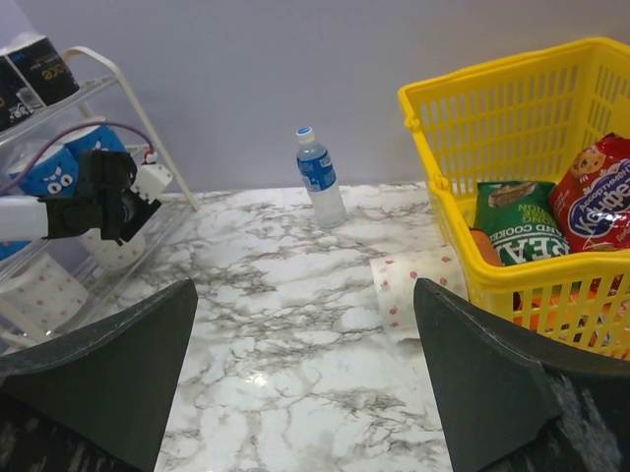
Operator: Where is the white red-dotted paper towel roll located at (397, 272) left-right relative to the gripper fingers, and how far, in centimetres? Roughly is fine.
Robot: Right by 11 cm.
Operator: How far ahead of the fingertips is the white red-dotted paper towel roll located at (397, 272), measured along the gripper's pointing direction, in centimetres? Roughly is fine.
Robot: 22 cm.
